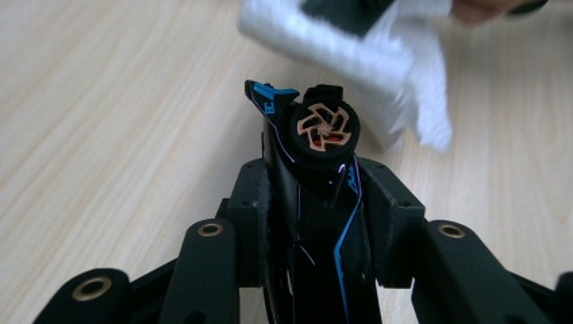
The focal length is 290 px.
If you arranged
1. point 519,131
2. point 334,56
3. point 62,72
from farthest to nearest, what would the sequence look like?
1. point 62,72
2. point 519,131
3. point 334,56

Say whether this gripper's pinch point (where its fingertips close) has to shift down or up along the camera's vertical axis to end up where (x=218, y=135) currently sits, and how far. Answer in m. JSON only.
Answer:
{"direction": "up", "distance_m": 0.024}

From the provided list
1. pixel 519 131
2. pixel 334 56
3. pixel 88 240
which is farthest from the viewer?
pixel 519 131

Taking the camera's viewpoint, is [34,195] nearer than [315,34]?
No

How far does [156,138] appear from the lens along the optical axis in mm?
181

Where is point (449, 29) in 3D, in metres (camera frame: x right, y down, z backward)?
(0.123, -0.101, -0.221)

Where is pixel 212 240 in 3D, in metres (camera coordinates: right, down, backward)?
(-0.017, 0.018, -0.066)

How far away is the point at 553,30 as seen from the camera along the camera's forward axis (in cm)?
21.9

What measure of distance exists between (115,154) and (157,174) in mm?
32

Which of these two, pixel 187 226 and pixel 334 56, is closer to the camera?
pixel 334 56

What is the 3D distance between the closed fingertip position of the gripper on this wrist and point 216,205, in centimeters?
6.9

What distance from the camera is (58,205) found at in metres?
0.162

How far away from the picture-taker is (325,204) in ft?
0.270

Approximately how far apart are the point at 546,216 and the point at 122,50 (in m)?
0.290

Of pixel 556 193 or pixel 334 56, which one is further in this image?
pixel 556 193

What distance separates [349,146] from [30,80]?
0.777ft

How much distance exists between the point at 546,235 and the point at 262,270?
16.0 cm

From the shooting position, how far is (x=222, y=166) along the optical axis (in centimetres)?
17.2

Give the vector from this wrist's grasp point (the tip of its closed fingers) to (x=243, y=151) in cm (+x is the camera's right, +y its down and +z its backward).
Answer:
(-3.5, -1.4, -6.2)

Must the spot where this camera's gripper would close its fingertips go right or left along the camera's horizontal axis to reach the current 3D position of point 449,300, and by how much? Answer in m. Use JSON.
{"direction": "right", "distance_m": 0.020}

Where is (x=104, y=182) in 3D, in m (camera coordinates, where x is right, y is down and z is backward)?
(-0.105, 0.012, -0.168)

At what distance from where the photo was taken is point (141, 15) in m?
0.233

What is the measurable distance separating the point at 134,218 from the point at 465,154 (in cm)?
19.2

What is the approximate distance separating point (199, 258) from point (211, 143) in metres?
0.126

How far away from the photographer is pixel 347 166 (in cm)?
8.7

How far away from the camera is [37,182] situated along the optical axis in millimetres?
169

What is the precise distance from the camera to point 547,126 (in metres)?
0.181
